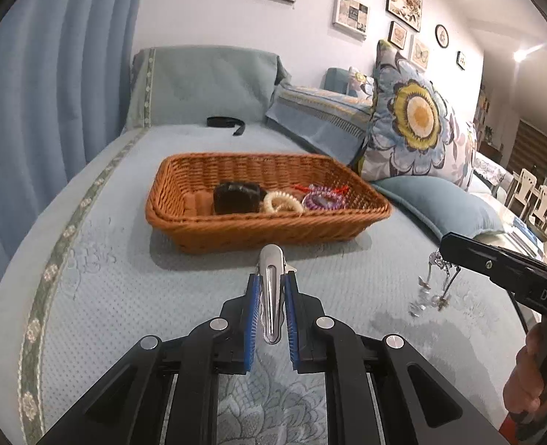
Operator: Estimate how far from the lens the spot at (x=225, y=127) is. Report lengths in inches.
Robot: 39.0 inches.
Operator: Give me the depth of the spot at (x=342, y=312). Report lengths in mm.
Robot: 201 millimeters.
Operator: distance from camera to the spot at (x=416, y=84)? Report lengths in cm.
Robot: 40.3 centimeters.
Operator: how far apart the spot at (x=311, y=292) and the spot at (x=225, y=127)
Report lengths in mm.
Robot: 967 millimeters.
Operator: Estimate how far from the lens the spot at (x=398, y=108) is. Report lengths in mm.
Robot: 429 millimeters.
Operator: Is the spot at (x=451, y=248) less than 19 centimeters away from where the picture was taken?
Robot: Yes.
